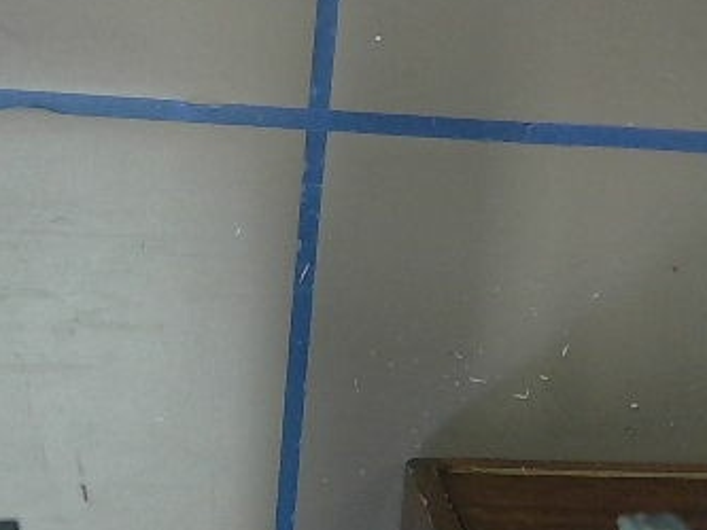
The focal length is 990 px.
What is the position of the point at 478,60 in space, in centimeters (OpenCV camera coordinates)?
(5.7, -9.4, 46.7)

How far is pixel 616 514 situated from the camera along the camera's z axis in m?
0.457

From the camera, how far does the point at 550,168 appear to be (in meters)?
0.480

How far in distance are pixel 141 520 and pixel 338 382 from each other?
123mm

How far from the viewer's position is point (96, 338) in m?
0.472

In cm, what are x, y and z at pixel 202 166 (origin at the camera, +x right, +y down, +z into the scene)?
(-7.1, -4.6, 46.2)

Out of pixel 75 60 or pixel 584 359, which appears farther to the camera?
pixel 584 359

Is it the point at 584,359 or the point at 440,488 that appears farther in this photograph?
the point at 584,359

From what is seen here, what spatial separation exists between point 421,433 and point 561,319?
0.290ft

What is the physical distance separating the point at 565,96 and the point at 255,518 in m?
0.255

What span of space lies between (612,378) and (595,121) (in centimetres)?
12.6

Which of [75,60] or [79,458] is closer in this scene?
[75,60]

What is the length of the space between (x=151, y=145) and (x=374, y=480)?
0.655ft

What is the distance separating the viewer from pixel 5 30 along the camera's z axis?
441 millimetres

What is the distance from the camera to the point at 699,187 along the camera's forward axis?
0.490 metres

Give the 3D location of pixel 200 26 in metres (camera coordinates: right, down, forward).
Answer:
(-0.070, -0.109, 0.450)

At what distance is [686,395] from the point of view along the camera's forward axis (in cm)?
51.1

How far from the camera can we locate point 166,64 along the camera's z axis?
452 mm

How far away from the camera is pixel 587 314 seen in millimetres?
496

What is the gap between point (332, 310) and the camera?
48.2 centimetres

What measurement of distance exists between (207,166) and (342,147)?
64 mm
